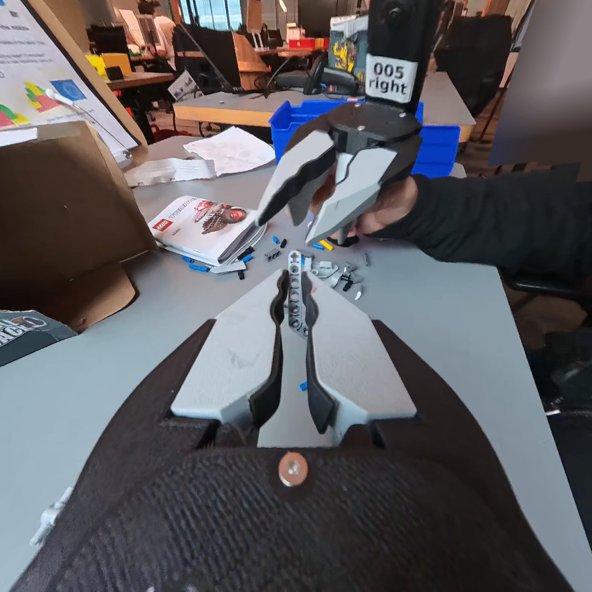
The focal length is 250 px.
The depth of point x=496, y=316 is 24 centimeters.
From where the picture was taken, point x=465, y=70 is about 219 centimeters away.
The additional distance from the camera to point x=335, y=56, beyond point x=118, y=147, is 38 centimeters.
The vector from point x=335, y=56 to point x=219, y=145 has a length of 48 centimeters.
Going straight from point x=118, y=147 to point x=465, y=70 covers 310 centimeters.
